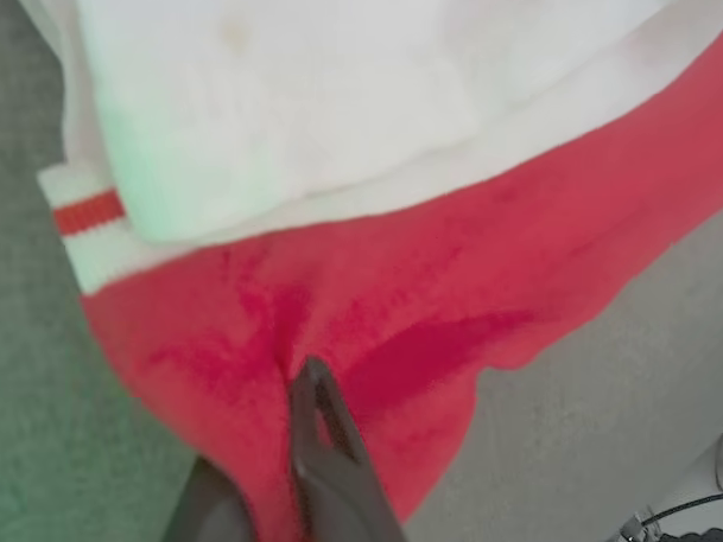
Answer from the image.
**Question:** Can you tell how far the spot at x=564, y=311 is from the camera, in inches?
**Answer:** 7.1 inches.

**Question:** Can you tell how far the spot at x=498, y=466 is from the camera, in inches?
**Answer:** 7.2 inches.

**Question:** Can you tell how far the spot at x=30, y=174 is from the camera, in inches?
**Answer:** 3.7 inches.

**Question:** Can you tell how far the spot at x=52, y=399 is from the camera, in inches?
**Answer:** 3.9 inches.

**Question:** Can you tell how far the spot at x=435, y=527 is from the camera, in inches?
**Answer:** 6.5 inches.

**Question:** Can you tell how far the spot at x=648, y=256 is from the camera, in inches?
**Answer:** 8.2 inches.

